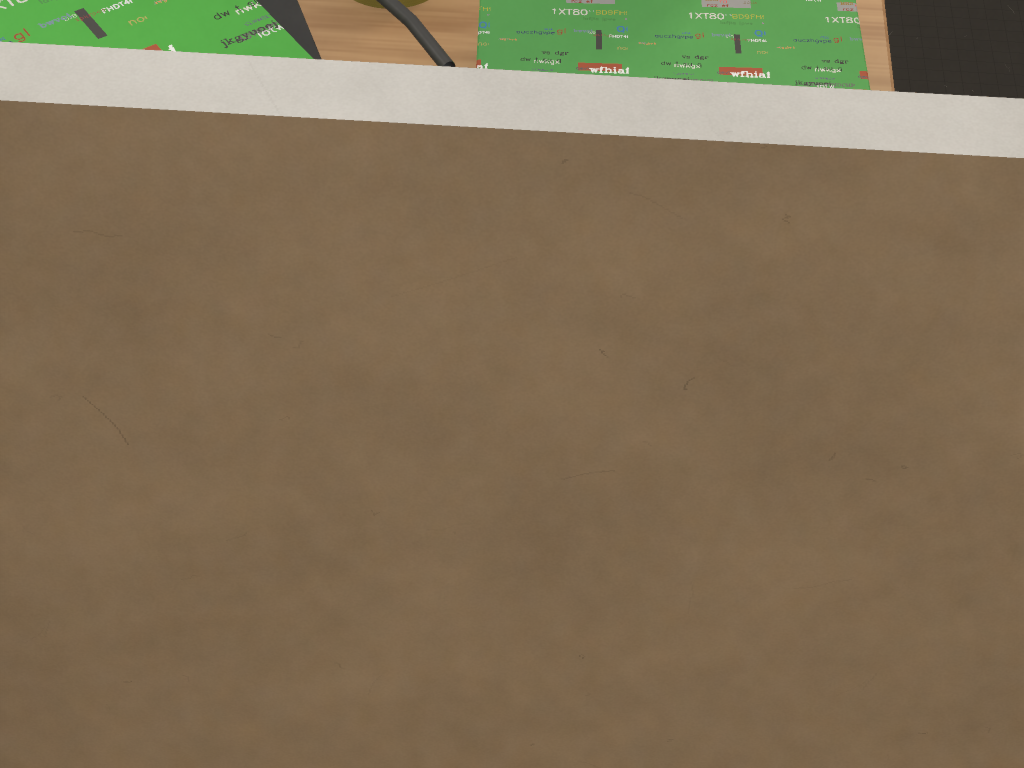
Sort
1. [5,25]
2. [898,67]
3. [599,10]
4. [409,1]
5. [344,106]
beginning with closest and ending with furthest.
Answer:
[344,106], [5,25], [599,10], [409,1], [898,67]

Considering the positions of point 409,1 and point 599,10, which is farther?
point 409,1

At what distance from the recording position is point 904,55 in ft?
8.084

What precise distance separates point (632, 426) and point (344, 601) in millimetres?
115

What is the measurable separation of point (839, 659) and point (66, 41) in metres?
0.469

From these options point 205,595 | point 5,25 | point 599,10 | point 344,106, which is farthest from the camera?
point 599,10

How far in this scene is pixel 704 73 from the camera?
0.868 meters

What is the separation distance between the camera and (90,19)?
2.771ft

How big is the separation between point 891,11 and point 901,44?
0.231ft

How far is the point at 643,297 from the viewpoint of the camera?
1.455 ft

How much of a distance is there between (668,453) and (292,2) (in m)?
0.466

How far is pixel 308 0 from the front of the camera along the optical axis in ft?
3.236

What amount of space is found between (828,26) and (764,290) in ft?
1.593

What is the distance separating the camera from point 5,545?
0.534 meters

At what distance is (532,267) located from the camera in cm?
43.8

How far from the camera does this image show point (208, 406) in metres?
0.483

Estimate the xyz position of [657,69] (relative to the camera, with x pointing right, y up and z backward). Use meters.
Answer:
(0.067, 0.145, -0.869)

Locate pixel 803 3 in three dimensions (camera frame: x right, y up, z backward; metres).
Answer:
(0.140, 0.183, -0.904)

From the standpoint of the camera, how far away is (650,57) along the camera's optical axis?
2.869 feet

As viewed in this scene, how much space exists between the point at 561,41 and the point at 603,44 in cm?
2.0

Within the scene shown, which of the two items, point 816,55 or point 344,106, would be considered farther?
point 816,55

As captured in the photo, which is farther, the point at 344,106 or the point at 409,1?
the point at 409,1

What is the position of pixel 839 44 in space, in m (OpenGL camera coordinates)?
(0.154, 0.159, -0.884)
